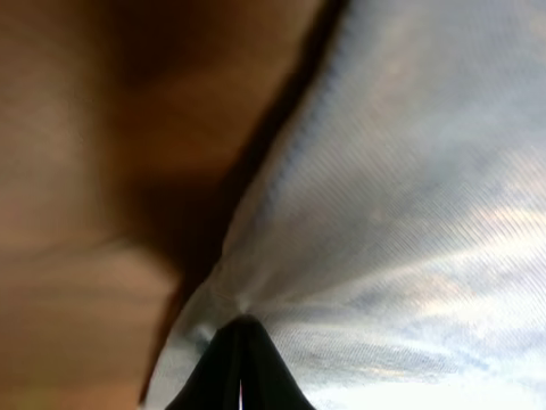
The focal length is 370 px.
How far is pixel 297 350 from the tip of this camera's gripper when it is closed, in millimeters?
20

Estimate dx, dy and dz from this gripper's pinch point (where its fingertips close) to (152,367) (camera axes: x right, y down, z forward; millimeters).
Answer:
(-24, 11, 4)

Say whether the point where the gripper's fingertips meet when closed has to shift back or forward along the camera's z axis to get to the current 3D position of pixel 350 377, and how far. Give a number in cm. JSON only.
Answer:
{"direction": "forward", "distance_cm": 2.2}

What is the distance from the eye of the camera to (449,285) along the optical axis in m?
0.10

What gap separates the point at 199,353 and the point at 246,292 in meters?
0.03

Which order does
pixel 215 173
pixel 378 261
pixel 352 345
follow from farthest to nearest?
pixel 352 345 > pixel 378 261 > pixel 215 173

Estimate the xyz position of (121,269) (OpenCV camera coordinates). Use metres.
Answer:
(-0.032, 0.013, 0.074)

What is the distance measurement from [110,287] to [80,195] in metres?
0.03

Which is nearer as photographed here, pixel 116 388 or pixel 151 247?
pixel 151 247

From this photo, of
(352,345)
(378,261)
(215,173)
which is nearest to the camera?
(215,173)

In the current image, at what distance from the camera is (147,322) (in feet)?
0.28

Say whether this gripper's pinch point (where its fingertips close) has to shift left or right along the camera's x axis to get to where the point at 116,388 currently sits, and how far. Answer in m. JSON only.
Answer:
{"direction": "left", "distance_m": 0.036}

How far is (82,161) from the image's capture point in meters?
0.06

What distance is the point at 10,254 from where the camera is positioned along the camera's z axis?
0.07 metres

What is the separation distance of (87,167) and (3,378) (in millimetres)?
75

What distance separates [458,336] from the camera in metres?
0.11

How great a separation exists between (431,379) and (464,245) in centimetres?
6.0

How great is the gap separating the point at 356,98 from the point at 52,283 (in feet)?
0.23

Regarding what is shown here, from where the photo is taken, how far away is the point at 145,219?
0.222ft

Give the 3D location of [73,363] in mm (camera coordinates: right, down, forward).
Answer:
(-53, 42, 93)

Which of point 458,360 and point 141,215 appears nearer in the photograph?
point 141,215

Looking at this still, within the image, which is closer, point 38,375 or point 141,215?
point 141,215

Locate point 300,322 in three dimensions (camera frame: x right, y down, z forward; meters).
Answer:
(0.007, 0.031, 0.097)

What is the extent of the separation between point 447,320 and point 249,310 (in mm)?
56

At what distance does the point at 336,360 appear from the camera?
110 millimetres

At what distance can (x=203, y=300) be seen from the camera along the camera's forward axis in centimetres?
8.4

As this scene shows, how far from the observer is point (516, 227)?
0.283 ft
